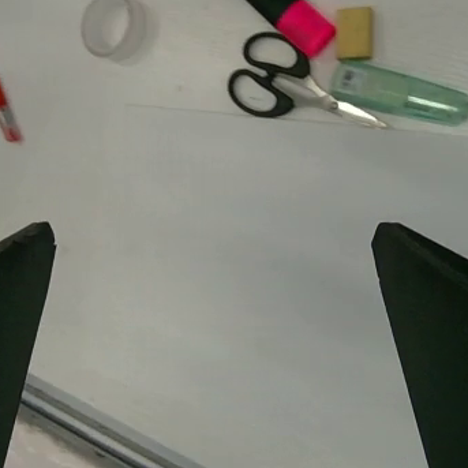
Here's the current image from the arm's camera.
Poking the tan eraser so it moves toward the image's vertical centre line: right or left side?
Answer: Right.
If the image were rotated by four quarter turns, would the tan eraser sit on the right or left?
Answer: Right.
